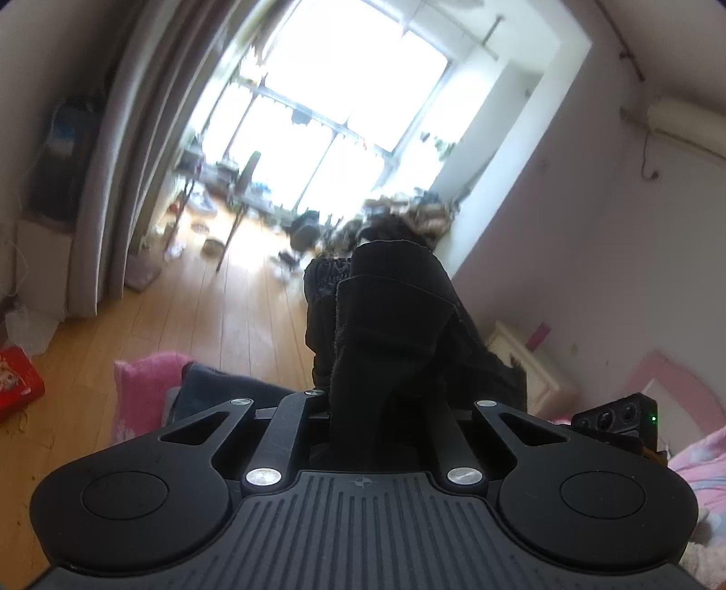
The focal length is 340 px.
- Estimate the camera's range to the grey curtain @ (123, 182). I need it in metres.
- 0.84 m
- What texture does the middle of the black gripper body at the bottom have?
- Parallel raised ridges.
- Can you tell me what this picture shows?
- A black gripper holds a dark piece of cloth in a cluttered room with a wooden floor, a curtain and a bright window.
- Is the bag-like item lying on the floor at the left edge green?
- No, it's red.
